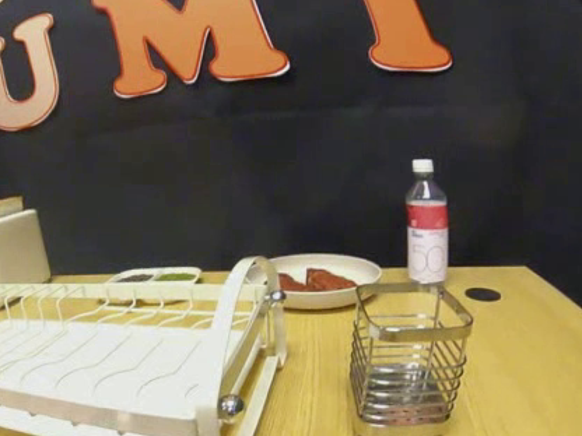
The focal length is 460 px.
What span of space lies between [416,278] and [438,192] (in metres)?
0.137

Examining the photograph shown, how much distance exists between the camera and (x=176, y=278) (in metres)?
0.716

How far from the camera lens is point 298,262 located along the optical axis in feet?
2.406

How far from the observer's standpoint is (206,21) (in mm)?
805

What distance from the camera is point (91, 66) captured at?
33.43 inches

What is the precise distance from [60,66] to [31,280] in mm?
544

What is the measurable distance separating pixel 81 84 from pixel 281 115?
0.420 meters

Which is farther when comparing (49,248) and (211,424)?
(49,248)

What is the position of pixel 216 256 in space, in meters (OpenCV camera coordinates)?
(-0.143, 0.084, 0.865)

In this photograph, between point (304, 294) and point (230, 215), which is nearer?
point (304, 294)

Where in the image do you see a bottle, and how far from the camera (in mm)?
[426, 222], 611 mm

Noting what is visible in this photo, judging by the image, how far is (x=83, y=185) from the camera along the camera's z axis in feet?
2.917

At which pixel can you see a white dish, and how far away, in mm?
(326, 281), 650 mm

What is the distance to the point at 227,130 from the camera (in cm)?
83.1

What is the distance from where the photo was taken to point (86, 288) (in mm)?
446

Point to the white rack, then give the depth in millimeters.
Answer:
[67,355], 409 millimeters

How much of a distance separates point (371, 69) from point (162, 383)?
68.1cm

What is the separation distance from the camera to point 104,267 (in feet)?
2.965

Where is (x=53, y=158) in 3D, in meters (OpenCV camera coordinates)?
(-0.493, -0.162, 0.889)

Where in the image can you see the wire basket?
(406, 362)

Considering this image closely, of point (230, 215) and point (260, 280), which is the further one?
point (230, 215)
